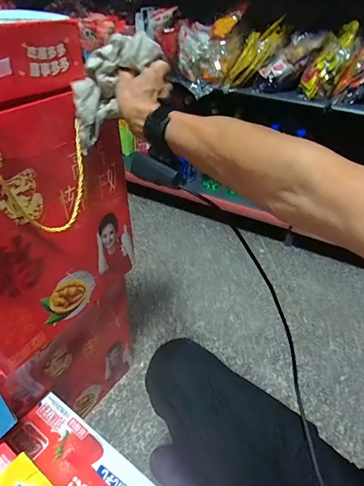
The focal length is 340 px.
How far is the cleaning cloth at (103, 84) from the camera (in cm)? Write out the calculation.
Edges: (158, 45), (82, 151)
Actual span: about 18.8 cm
Apparent span = sqrt((158 - 82)^2 + (151 - 45)^2) = 130 px
Depth = focal length * actual span / apparent span = 340 * 18.8 / 130 = 49.2 cm
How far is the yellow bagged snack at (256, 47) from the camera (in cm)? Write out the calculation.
Edges: (223, 85), (284, 24)
Actual span: about 30.8 cm
Apparent span = sqrt((284 - 223)^2 + (85 - 24)^2) = 86 px
Depth = focal length * actual span / apparent span = 340 * 30.8 / 86 = 121.8 cm
